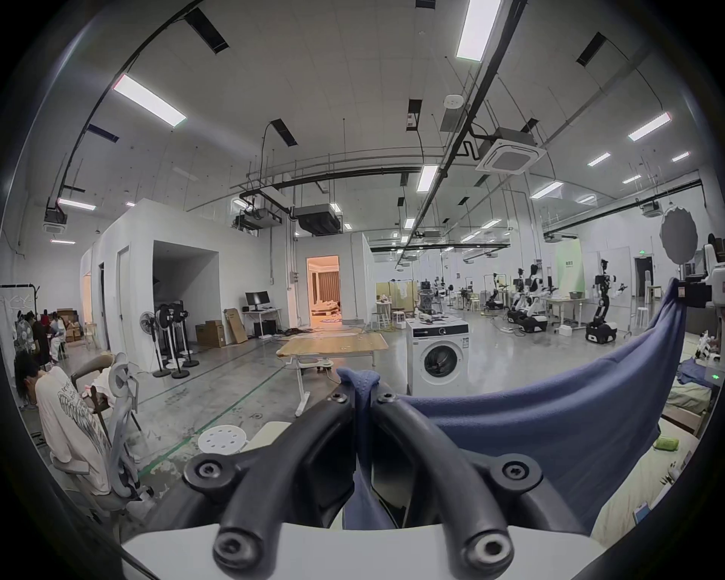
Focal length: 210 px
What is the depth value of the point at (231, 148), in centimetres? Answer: 439 cm.
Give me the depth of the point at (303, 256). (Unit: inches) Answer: 281 in.
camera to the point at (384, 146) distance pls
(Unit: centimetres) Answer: 518 cm.
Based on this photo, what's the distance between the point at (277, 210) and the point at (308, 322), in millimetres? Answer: 3852 mm.
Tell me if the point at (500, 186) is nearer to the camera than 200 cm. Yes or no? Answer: No.
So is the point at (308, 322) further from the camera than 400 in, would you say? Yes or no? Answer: No.
